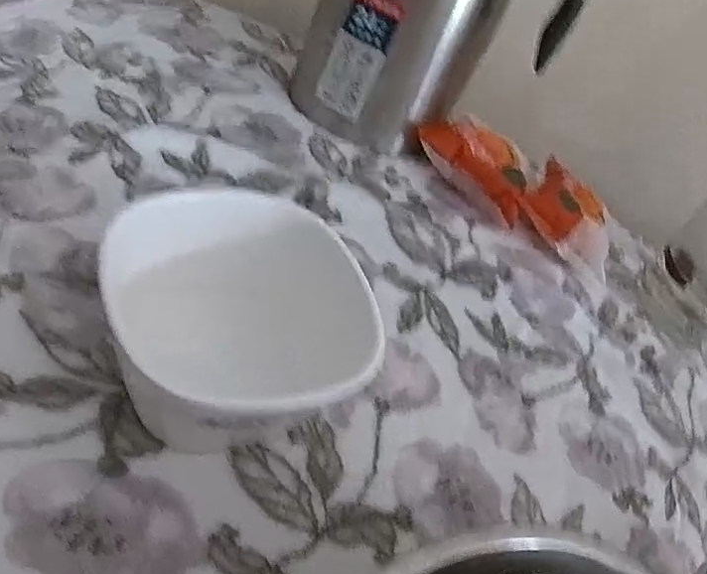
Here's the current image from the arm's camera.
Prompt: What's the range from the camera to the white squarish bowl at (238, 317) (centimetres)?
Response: 29.4

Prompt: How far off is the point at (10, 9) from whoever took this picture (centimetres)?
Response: 41.7

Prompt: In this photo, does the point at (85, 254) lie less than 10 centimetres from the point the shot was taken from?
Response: no

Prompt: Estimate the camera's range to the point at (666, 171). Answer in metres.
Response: 0.545

